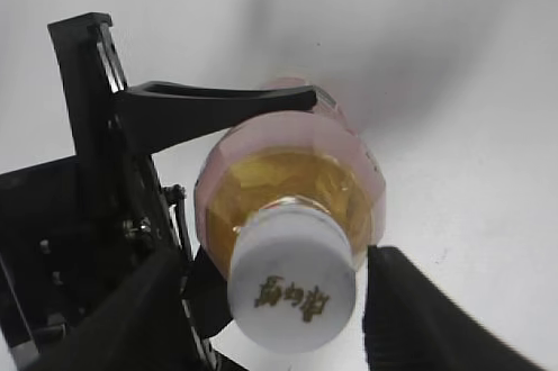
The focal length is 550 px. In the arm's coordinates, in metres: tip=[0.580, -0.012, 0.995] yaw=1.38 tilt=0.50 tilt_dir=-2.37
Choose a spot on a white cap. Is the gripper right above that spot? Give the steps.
White cap: pixel (293, 280)
Spot straight below the gripper: (420, 161)
Gap right in the picture ≈ 0.006 m (as if seen from straight overhead; perspective puts the point's pixel left of the landing spot)
Gap up in the picture ≈ 0.004 m
Picture right, in the arm's axes = (cos(yaw), sin(yaw)) = (cos(1.38), sin(1.38)) = (0.190, 0.982)
Picture up, in the arm's axes = (-sin(yaw), cos(yaw)) = (-0.982, 0.190)
Move = gap right × picture right + gap up × picture up = 0.006 × (0.190, 0.982) + 0.004 × (-0.982, 0.190) = (-0.003, 0.007) m
Target = tip + move = (0.580, -0.012) + (-0.003, 0.007) = (0.577, -0.005) m
Length of the move = √((-0.003)² + 0.007²) = 0.008 m
Lined up (within 0.02 m)? 0.008 < 0.02, so yes
